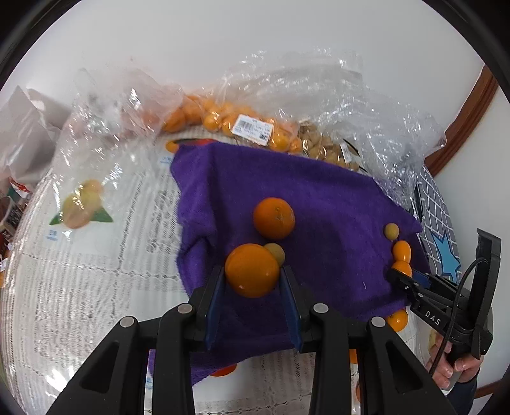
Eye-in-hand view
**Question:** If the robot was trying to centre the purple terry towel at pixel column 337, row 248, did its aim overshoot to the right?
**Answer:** no

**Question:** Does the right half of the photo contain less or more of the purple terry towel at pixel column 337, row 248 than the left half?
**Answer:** more

